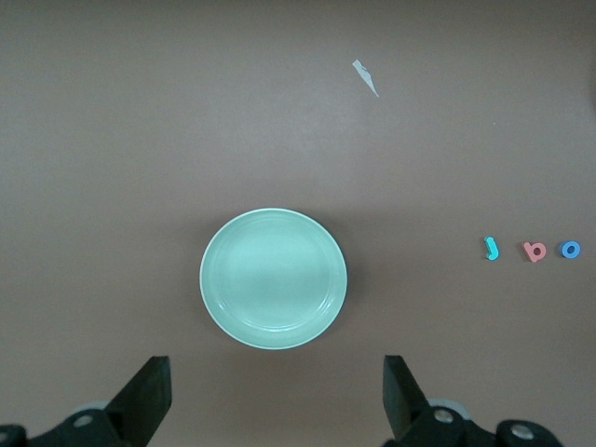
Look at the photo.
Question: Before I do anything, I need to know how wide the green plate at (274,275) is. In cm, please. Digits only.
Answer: 19.8

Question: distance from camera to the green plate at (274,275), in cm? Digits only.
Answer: 50.5

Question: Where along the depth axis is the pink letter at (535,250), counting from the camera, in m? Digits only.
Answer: 0.504

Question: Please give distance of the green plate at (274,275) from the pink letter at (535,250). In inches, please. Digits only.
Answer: 14.5

